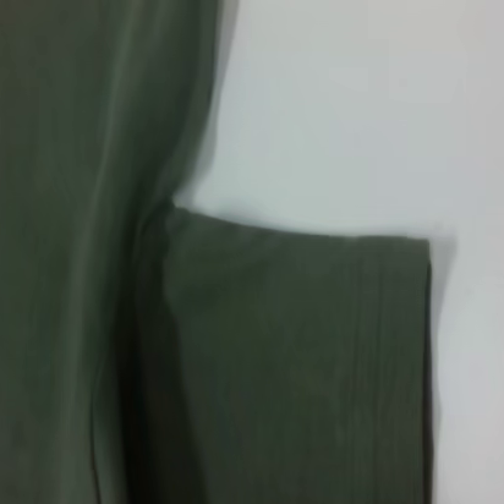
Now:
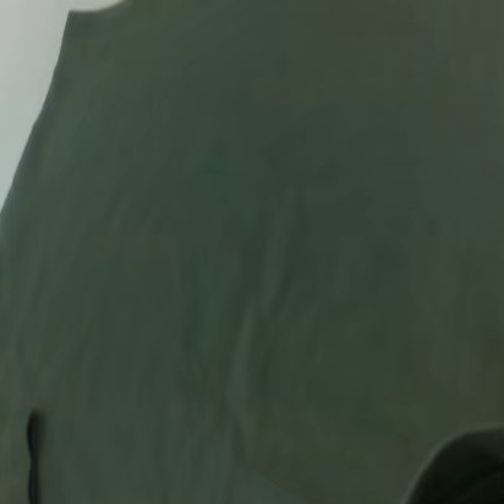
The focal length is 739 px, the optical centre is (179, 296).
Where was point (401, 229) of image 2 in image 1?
out of view
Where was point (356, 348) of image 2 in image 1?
out of view
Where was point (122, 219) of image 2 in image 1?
out of view
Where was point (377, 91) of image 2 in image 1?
out of view
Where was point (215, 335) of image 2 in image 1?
out of view
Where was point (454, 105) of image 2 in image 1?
out of view
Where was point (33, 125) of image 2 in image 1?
out of view
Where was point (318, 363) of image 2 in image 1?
out of view
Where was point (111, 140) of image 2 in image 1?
out of view
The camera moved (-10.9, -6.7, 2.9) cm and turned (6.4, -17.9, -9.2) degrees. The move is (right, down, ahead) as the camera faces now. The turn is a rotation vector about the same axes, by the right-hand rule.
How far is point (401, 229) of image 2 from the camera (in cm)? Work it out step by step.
Match in image 1: out of view, so can't triangulate
Depth: about 37.0 cm
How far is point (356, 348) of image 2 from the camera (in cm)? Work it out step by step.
Match in image 1: out of view, so can't triangulate
Depth: about 35.2 cm
